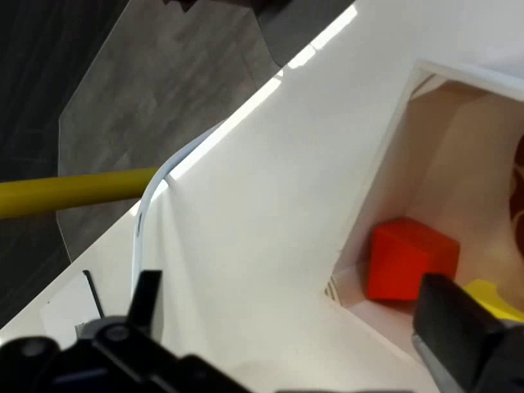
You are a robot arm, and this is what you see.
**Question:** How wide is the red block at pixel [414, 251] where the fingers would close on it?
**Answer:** 4.7 centimeters

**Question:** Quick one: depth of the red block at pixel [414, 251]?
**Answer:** 24.2 centimeters

